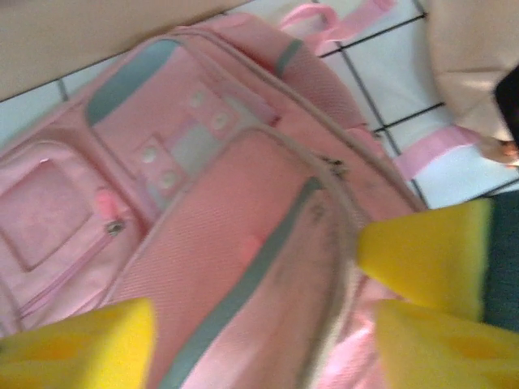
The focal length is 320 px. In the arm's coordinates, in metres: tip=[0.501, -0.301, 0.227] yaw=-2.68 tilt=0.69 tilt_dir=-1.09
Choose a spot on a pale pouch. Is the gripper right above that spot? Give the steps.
Pale pouch: at (470, 73)
Spot straight below the gripper: (263, 284)
Offset right in the picture ≈ 0.198 m
Offset up in the picture ≈ 0.196 m
Picture right, in the arm's axes = (cos(yaw), sin(yaw)) = (cos(-2.68), sin(-2.68)) = (-0.895, -0.445)
Picture up, in the arm's axes = (-sin(yaw), cos(yaw)) = (0.445, -0.895)
Move = offset right × picture right + offset up × picture up = 0.198 × (-0.895, -0.445) + 0.196 × (0.445, -0.895) = (-0.090, -0.264) m
New position = tip + move = (0.501, -0.301) + (-0.090, -0.264) = (0.411, -0.565) m
Length of the move = √((-0.090)² + (-0.264)²) = 0.279 m
Lined up (within 0.02 m)? 0.279 ≥ 0.02, so no
